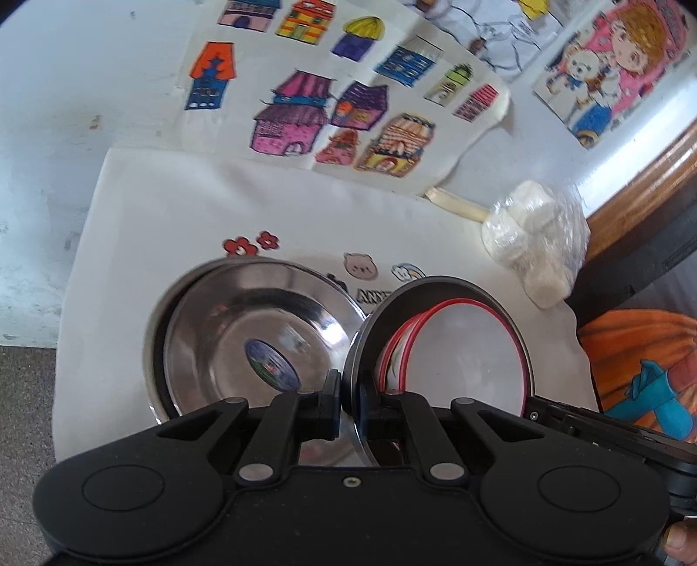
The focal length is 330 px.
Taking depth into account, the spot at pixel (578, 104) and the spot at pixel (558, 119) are 5 cm apart.
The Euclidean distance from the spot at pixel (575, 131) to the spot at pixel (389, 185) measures 35 cm.
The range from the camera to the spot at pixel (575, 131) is 40 cm.
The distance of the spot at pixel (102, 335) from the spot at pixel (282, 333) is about 14 cm.
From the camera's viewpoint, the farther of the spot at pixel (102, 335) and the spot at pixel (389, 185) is the spot at pixel (389, 185).
